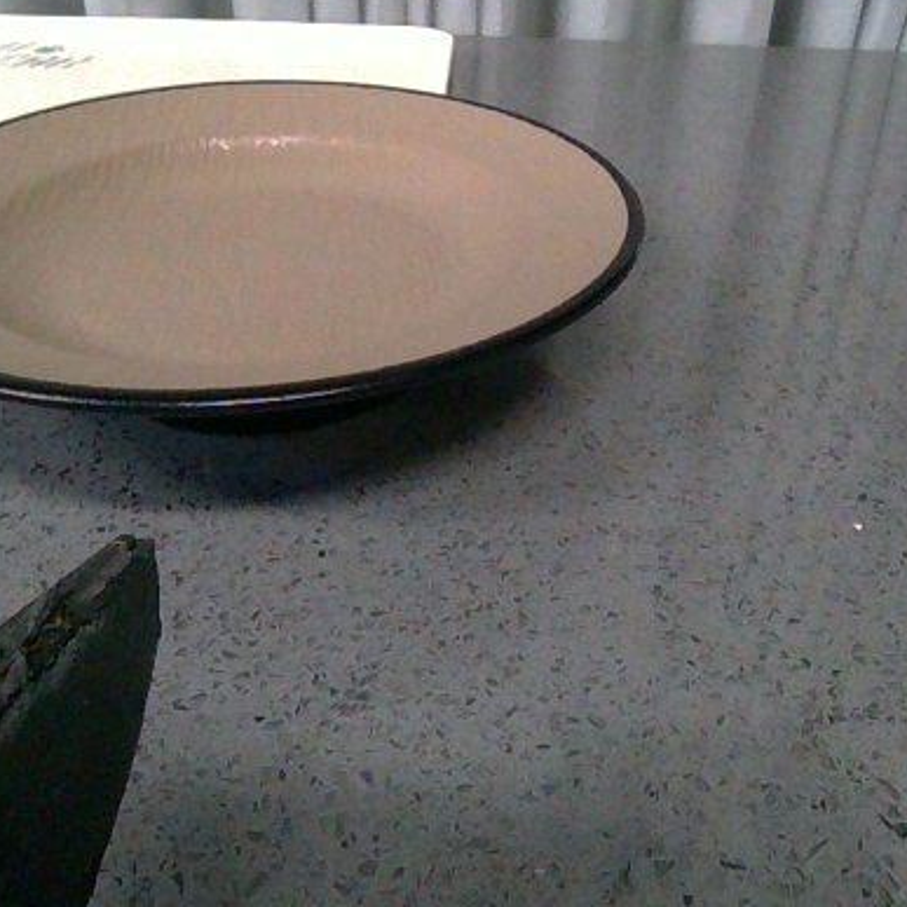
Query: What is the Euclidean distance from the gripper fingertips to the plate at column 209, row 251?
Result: About 0.223 metres from the plate at column 209, row 251.
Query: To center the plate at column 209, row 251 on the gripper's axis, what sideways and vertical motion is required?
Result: It's 0.083 metres to the left and 0.052 metres down.
